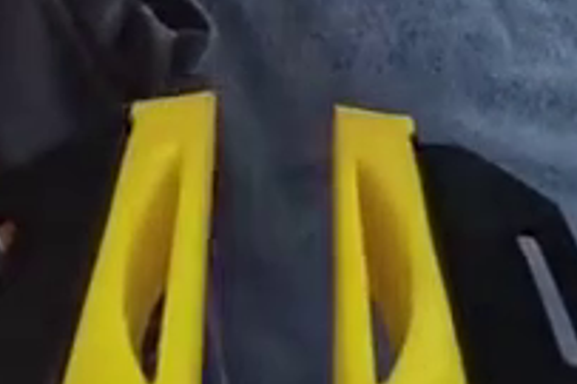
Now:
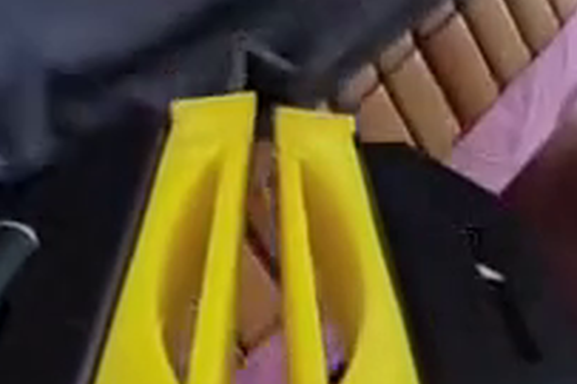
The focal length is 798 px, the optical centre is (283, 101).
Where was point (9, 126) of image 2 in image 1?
out of view
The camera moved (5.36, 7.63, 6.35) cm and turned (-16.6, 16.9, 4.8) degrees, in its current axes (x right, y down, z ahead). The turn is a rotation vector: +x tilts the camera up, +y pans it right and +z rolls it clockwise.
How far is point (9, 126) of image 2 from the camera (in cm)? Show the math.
In image 1: out of view, so can't triangulate
Depth ≈ 19.7 cm
